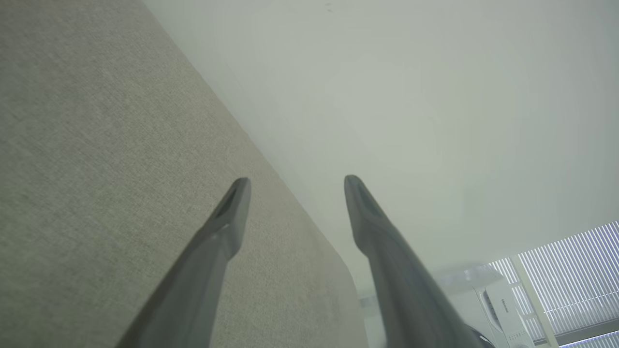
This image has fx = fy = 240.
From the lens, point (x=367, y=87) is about 0.61 metres away.
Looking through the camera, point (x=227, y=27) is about 0.51 metres away.
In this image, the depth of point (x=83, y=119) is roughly 0.17 metres.
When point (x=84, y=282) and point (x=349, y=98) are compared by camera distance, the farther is point (x=349, y=98).
